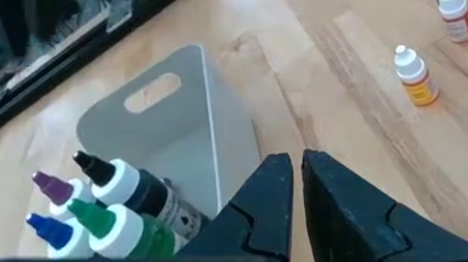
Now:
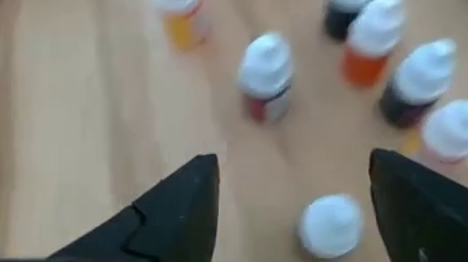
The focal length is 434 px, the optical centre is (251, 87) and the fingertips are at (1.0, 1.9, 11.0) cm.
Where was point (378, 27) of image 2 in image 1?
out of view
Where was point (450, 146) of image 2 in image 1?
out of view
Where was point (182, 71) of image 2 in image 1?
[432, 115]
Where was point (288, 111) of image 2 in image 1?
out of view
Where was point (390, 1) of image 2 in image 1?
out of view
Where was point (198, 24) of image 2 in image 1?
[430, 83]
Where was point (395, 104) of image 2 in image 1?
out of view
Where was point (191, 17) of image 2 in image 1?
[426, 80]
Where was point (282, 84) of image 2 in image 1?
out of view
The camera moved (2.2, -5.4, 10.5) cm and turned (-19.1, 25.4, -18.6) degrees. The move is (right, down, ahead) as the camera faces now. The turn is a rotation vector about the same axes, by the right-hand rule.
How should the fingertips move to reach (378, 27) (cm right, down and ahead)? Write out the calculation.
Same point in image 1: out of view, so can't triangulate
Depth ≈ 15.7 cm
Right of the camera = (x - centre x) · depth / focal length = (378 - 251) · 15.7 / 434 = 4.6 cm
Down from the camera = (y - centre y) · depth / focal length = (27 - 87) · 15.7 / 434 = -2.2 cm
Offset = (right, down, depth) - fingertips = (4.6, -2.2, 15.7) - (1.0, 1.9, 11.0) = (3.6, -4.1, 4.7) cm
Between the fingers? no
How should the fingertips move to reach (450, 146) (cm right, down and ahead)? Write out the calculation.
Same point in image 1: out of view, so can't triangulate
Depth ≈ 14.2 cm
Right of the camera = (x - centre x) · depth / focal length = (450 - 251) · 14.2 / 434 = 6.5 cm
Down from the camera = (y - centre y) · depth / focal length = (146 - 87) · 14.2 / 434 = 1.9 cm
Offset = (right, down, depth) - fingertips = (6.5, 1.9, 14.2) - (1.0, 1.9, 11.0) = (5.5, 0.0, 3.2) cm
Between the fingers? no
